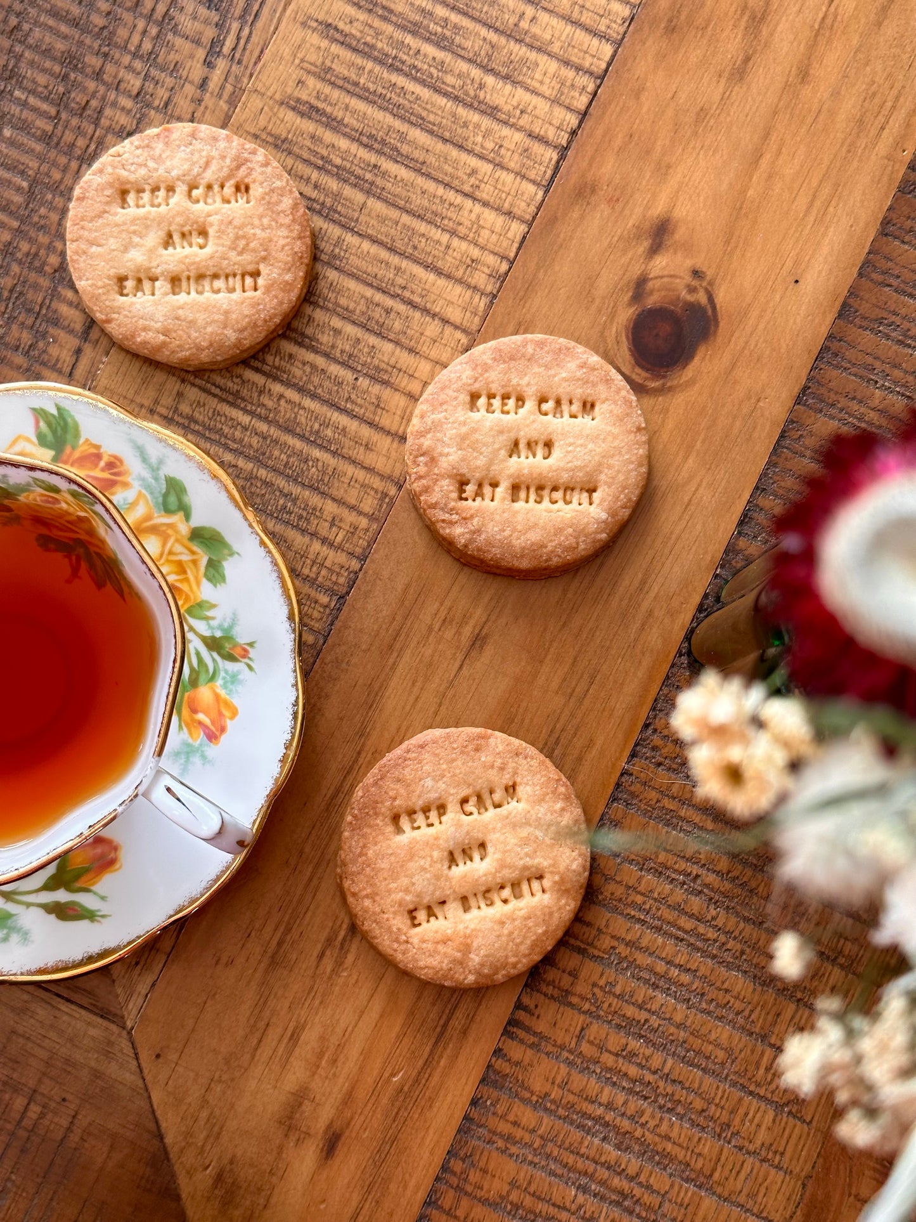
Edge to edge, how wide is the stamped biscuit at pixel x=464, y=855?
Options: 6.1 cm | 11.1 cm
6.1 cm
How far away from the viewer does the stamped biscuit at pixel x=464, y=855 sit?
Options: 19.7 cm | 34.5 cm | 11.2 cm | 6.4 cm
34.5 cm
